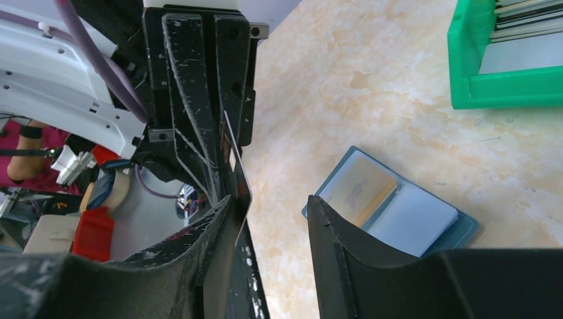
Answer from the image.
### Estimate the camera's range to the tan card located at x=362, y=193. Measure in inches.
Approximately 11.8 inches.

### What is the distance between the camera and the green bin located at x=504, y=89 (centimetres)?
Approximately 23.0 centimetres.

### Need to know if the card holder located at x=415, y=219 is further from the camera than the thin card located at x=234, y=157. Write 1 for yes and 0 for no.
1

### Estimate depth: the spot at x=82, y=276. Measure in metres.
Approximately 0.033 metres.

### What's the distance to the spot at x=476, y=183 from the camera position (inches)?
Approximately 9.7 inches.

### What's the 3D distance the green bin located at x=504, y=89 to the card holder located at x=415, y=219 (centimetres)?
Approximately 12.8 centimetres.

